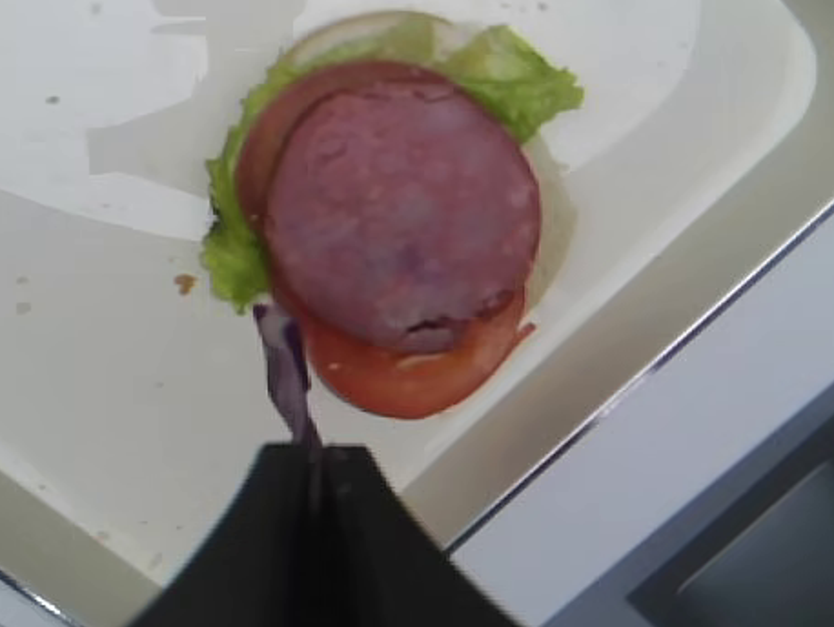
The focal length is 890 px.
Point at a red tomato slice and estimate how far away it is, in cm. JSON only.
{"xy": [377, 381], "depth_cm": 22.2}
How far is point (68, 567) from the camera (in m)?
0.251
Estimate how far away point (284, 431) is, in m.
0.251
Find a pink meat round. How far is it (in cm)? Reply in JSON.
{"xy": [403, 219], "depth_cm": 20.1}
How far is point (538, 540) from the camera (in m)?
0.274
